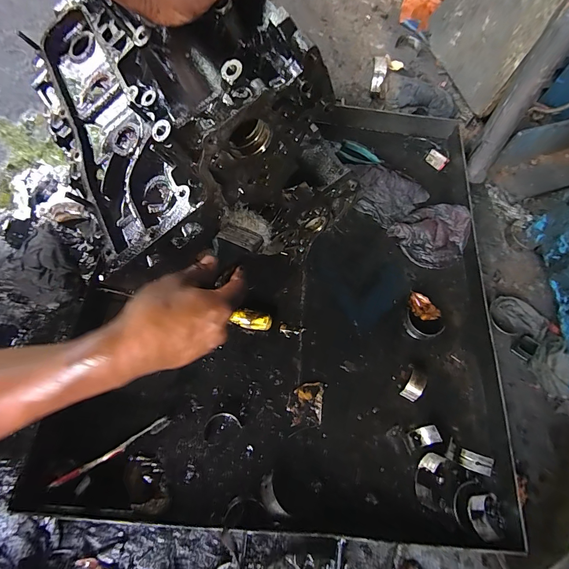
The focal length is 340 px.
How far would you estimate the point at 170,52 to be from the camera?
35.4cm

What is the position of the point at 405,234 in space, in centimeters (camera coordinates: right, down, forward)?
(24.4, -10.1, 68.4)

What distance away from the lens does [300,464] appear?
51.0cm

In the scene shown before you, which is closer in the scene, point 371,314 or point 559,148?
point 371,314

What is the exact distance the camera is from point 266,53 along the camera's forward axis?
0.336 meters

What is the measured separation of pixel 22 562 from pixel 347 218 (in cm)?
73.7

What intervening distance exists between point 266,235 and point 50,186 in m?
0.564

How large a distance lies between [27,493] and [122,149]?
0.489 metres

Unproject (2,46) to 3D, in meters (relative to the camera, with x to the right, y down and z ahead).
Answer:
(-0.718, -0.606, 0.865)

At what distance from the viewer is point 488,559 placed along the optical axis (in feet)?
1.621

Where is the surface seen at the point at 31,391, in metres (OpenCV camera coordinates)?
(-0.174, 0.074, 0.234)

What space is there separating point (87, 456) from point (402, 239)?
65.1cm

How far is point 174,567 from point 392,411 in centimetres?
38.1

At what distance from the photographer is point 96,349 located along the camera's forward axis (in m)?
0.241

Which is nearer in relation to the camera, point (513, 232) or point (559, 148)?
point (513, 232)

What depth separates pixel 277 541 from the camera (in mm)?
479

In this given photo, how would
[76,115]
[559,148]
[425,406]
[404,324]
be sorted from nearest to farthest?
[76,115] → [425,406] → [404,324] → [559,148]

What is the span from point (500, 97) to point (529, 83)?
0.096m

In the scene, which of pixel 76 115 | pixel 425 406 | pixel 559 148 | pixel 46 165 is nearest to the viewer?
pixel 76 115

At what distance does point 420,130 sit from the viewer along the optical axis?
80.1cm

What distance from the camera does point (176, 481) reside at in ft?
1.610

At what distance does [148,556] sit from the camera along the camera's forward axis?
463 mm

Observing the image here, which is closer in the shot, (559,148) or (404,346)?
(404,346)
